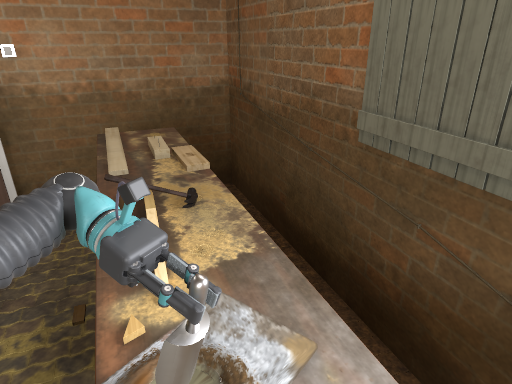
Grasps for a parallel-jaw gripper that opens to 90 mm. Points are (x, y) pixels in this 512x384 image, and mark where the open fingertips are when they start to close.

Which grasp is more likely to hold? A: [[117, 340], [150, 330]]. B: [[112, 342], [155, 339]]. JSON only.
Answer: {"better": "A", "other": "slips"}

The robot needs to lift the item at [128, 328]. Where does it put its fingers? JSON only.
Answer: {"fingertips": [[116, 331], [157, 328]]}

